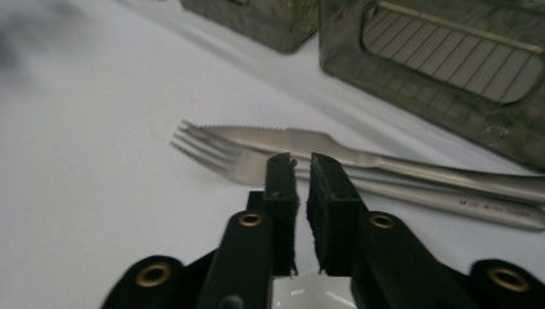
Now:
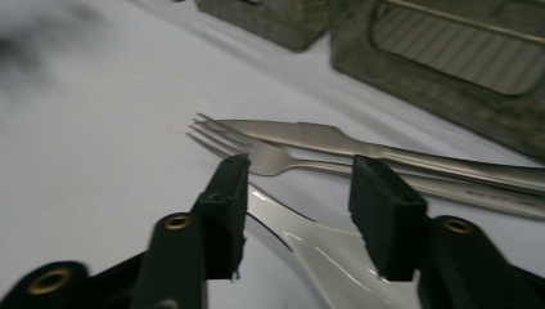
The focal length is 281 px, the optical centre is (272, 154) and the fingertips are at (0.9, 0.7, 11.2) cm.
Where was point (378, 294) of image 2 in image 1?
out of view
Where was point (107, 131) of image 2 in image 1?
[89, 138]
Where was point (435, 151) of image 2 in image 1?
[428, 159]
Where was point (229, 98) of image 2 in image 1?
[215, 103]
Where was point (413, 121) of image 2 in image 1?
[405, 128]
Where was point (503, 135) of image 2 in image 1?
[495, 143]
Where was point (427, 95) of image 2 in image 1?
[419, 101]
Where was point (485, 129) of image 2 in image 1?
[477, 136]
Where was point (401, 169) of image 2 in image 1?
[394, 178]
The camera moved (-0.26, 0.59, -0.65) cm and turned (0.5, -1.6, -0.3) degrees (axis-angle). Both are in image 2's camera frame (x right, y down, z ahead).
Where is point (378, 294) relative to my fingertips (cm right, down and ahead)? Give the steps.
Match in image 1: out of view, so can't triangulate
Depth ~ 11.7 cm
Right of the camera = (x - centre x) * depth / focal length = (378 - 272) * 11.7 / 281 = 4.4 cm
Down from the camera = (y - centre y) * depth / focal length = (294 - 154) * 11.7 / 281 = 5.8 cm
From the fingertips = (right, down, depth) - fingertips = (4.4, 5.8, 11.7) - (0.9, 0.7, 11.2) = (3.5, 5.1, 0.5) cm
Is that point where the fingertips would close? no
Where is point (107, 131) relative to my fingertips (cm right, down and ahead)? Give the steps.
Match in image 1: (89, 138)
Lens distortion: small
Without the rotation = (89, 138) rotated by (-0.5, 1.6, 0.3) degrees = (100, 140)
Parallax in y = 140 - 131 = 9 px, too small to triangulate
Depth ~ 21.3 cm
Right of the camera = (x - centre x) * depth / focal length = (107 - 272) * 21.3 / 281 = -12.5 cm
Down from the camera = (y - centre y) * depth / focal length = (131 - 154) * 21.3 / 281 = -1.7 cm
From the fingertips = (right, down, depth) - fingertips = (-12.5, -1.7, 21.3) - (0.9, 0.7, 11.2) = (-13.4, -2.4, 10.1) cm
Is that point where the fingertips would close? no
